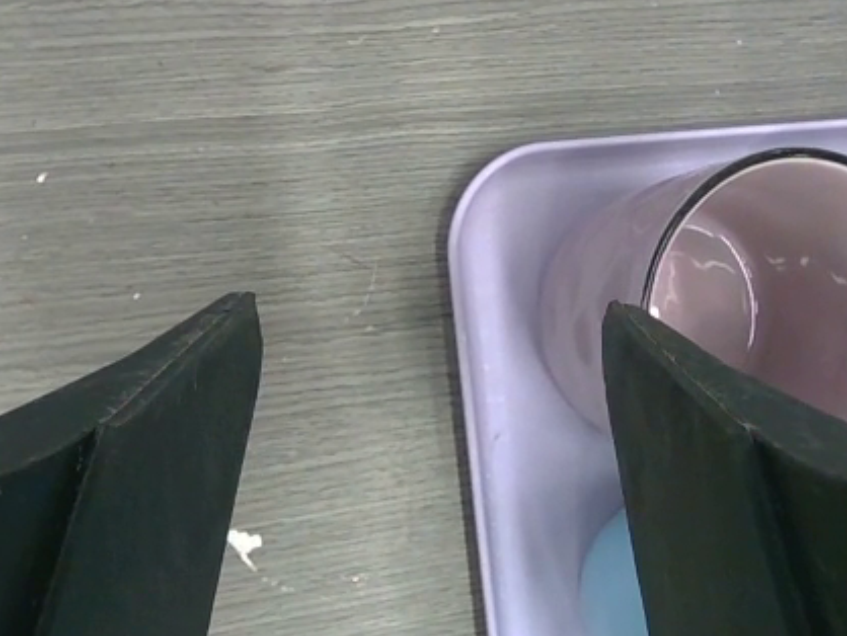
How much reach is still needed along the approach axis to get level with the purple-grey mug near (789, 260)? [millimeters] Roughly is fine.
Answer:
Looking down the gripper's axis, the fingertips are behind the purple-grey mug near (789, 260) by 64 millimeters.
Tell me the sideways offset of the purple-grey mug near (789, 260) relative to the end effector. [millimeters] Roughly is fine.
Answer:
In the left-right direction, the purple-grey mug near (789, 260) is displaced from the claw by 109 millimeters right.
